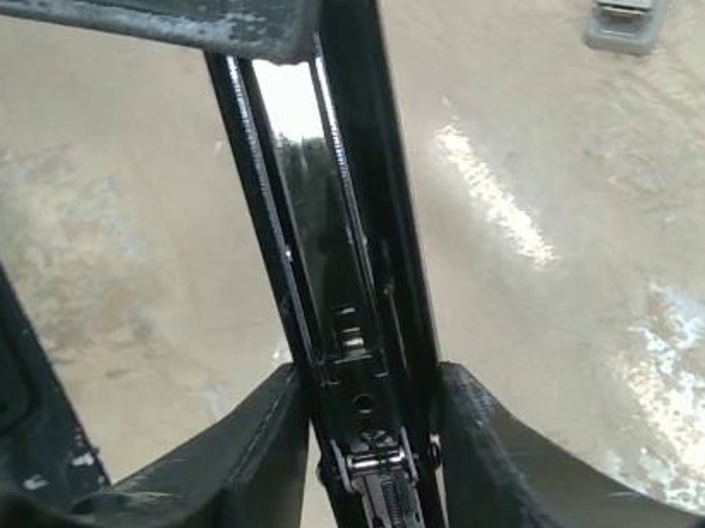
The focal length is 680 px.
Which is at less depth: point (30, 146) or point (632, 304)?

Point (632, 304)

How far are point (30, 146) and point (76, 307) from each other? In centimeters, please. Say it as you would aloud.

Eleven centimetres

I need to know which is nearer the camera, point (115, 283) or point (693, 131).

Point (693, 131)

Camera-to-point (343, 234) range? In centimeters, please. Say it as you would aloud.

Twelve centimetres

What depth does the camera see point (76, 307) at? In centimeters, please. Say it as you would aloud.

Thirty-seven centimetres

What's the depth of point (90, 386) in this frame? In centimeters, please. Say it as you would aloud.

Thirty-six centimetres

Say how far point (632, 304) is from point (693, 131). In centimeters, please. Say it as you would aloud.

Eight centimetres

